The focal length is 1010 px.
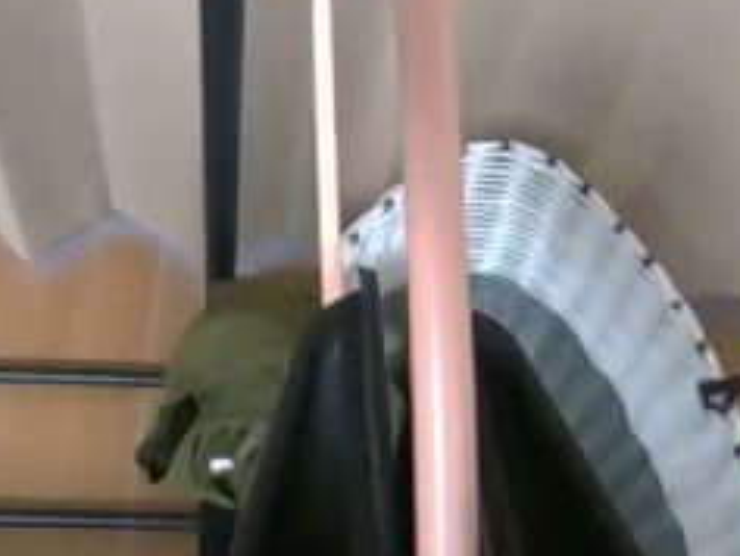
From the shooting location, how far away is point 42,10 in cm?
85.8

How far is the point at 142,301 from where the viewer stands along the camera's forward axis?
3.610 feet

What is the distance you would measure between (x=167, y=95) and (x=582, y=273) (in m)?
0.427

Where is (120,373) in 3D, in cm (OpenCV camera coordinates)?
(-26.5, 10.2, 105.9)

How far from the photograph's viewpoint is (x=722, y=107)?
0.963 m

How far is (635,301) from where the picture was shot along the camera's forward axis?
2.373 feet

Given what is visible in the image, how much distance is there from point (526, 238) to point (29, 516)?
557 millimetres

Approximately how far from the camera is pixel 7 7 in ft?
2.779

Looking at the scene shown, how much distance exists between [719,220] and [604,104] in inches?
8.65

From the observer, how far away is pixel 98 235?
1.123 meters

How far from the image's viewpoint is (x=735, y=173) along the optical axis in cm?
104.1

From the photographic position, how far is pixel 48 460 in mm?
1015

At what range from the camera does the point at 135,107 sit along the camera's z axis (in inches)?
38.51

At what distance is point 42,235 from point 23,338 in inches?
4.45

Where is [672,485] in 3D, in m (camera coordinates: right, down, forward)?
(0.217, 0.151, 0.728)

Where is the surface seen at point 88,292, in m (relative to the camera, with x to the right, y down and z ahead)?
(-0.307, 0.017, 1.095)
